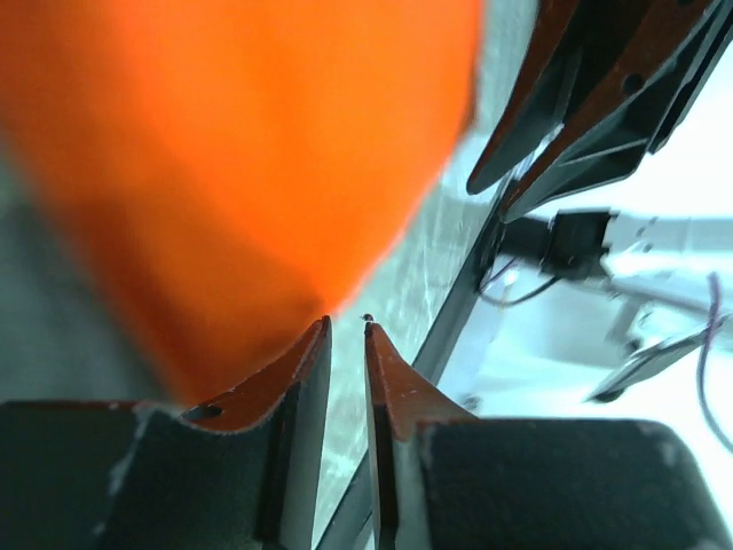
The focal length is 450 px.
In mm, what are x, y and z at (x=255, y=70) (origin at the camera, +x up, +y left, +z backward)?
(60, 31, -128)

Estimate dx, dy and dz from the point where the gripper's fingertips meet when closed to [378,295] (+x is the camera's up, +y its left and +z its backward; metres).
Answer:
(0.007, -0.014, -0.125)

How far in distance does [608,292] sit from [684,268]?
44.9cm

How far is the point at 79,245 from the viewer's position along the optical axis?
9.5 cm

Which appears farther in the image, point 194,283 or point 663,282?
point 663,282

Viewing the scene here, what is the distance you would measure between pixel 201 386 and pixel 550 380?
124.3 cm

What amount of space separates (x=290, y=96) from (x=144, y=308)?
80 millimetres

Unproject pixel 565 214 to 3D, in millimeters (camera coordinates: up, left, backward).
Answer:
(80, -254, -566)

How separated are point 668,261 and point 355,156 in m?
0.445

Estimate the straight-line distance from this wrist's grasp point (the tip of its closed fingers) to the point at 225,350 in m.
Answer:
0.040

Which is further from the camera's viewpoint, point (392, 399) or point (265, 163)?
point (265, 163)

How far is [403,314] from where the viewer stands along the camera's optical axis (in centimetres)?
33.7

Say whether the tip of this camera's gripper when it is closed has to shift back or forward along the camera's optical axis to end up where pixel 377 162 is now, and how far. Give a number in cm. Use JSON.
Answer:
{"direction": "forward", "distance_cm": 6.0}

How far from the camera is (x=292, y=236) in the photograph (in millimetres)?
165

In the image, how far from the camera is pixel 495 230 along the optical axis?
57.1 cm

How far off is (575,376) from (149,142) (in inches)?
50.10

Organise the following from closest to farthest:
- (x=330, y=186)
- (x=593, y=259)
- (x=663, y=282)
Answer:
1. (x=330, y=186)
2. (x=593, y=259)
3. (x=663, y=282)

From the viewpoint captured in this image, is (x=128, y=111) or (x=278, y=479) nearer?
(x=278, y=479)

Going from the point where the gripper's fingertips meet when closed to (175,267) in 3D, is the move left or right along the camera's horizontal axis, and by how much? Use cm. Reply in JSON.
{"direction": "left", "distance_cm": 4.5}

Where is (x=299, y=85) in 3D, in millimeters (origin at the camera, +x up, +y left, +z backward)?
(64, 22, -147)

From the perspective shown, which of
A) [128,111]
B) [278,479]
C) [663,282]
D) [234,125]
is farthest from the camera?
[663,282]

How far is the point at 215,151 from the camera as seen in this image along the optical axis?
123 millimetres

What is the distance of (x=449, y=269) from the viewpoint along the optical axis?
0.435 m

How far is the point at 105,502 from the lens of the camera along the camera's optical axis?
3.0cm

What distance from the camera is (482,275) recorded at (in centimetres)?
58.2

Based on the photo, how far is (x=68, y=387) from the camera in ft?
0.335

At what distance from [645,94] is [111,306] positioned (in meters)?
0.232
